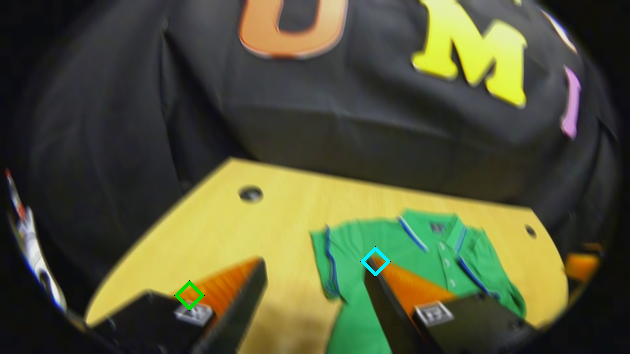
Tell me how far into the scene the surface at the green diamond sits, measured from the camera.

~8.2 cm.

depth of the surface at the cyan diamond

~13.6 cm.

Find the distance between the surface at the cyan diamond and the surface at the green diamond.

~12.7 cm.

